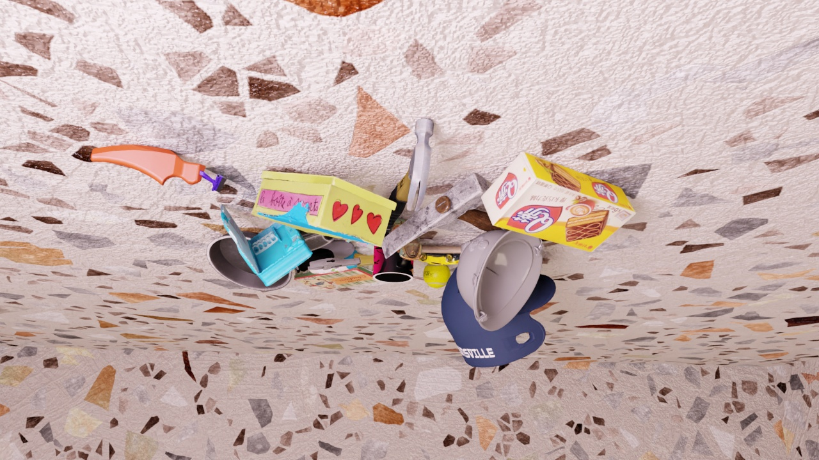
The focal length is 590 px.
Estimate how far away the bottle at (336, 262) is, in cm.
132.9
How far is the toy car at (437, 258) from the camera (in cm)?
127.8
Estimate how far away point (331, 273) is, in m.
1.411
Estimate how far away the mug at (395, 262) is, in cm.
118.2
